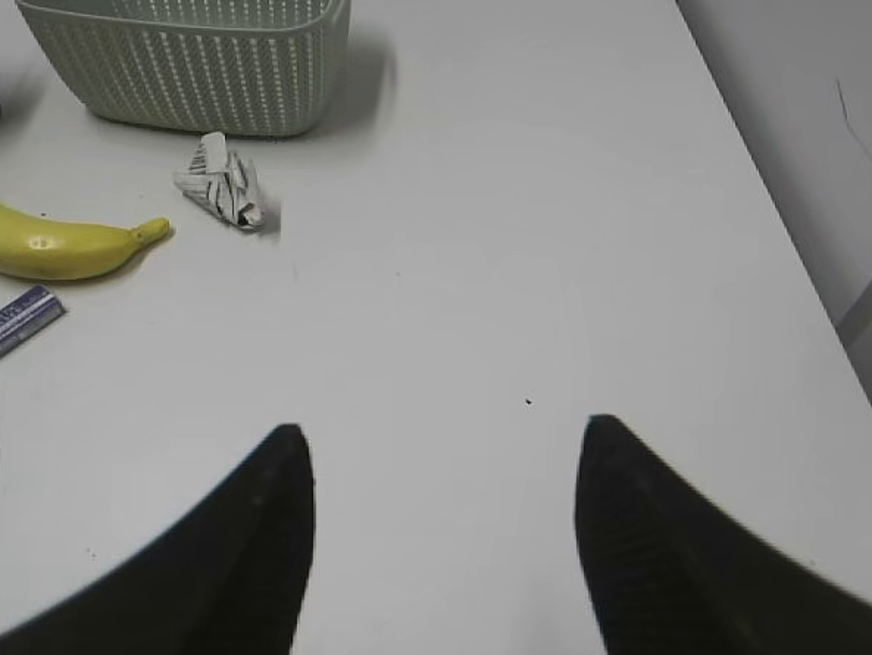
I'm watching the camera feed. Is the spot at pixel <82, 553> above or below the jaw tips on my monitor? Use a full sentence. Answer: In the picture, the spot at pixel <82, 553> is below the jaw tips.
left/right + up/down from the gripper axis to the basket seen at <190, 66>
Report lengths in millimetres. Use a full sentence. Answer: Aligning the claw with the basket seen at <190, 66> in the end effector's frame takes 154mm left and 33mm up.
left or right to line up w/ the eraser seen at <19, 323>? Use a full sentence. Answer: In the photo, the eraser seen at <19, 323> is found to the left of the gripper.
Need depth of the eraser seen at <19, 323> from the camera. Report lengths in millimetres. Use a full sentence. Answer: In this image, the depth of the eraser seen at <19, 323> is roughly 391mm.
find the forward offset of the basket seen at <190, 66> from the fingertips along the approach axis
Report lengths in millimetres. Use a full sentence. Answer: The gripper's remaining advance to be level with the basket seen at <190, 66> is 383mm.
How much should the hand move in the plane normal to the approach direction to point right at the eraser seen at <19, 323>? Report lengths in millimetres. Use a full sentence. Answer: The sideways and vertical offset from the gripper's axis to the eraser seen at <19, 323> is 226mm left and 87mm down.
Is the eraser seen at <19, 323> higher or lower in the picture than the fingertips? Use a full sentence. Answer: The eraser seen at <19, 323> is higher in the picture.
